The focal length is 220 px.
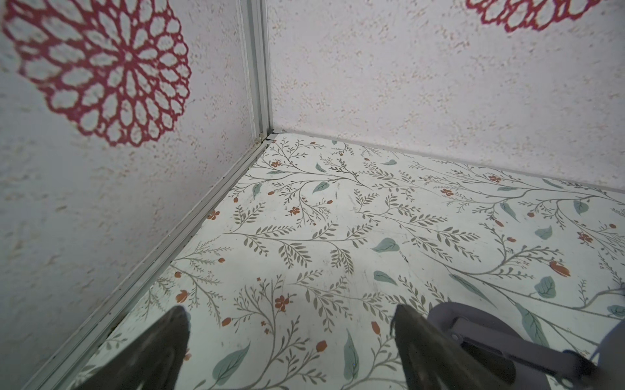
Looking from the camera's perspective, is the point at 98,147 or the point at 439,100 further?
the point at 439,100

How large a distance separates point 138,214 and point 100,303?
0.099 meters

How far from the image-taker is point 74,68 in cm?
19.0

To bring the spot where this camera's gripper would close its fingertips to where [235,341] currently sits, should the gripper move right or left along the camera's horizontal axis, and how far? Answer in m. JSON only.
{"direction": "left", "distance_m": 0.048}

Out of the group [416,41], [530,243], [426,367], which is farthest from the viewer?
[416,41]

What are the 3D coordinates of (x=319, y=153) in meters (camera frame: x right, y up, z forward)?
(0.045, 0.066, 0.389)

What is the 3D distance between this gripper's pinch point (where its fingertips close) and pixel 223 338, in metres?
0.126

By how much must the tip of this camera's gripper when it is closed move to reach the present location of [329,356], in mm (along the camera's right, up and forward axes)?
(30, -72, 81)

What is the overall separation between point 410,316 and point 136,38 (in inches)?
12.75

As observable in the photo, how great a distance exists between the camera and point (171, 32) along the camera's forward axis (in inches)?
10.43

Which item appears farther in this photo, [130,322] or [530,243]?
[530,243]

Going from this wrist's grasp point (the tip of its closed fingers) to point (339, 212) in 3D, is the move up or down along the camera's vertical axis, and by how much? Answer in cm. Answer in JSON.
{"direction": "up", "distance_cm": 2.7}

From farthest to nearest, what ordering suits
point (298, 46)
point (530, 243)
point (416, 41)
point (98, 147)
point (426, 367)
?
point (298, 46) > point (416, 41) > point (530, 243) > point (98, 147) > point (426, 367)

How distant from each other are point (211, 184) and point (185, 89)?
0.480 feet

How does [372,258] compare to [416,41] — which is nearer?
[372,258]

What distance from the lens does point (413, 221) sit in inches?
10.82

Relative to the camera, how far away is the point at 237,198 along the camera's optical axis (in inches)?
12.28

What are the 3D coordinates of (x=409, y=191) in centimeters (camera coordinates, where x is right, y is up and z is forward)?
(16.8, 0.2, 31.5)

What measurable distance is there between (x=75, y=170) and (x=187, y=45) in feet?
0.641

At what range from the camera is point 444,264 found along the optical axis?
0.232 meters

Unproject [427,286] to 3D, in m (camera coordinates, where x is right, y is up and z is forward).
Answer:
(0.132, -0.086, 0.215)

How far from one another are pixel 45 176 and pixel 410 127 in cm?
49.3

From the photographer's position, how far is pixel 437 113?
0.378 metres

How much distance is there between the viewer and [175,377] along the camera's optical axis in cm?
6.1

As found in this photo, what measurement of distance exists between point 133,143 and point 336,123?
348mm

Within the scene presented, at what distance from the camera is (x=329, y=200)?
305 mm

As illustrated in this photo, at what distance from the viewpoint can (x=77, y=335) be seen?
215mm
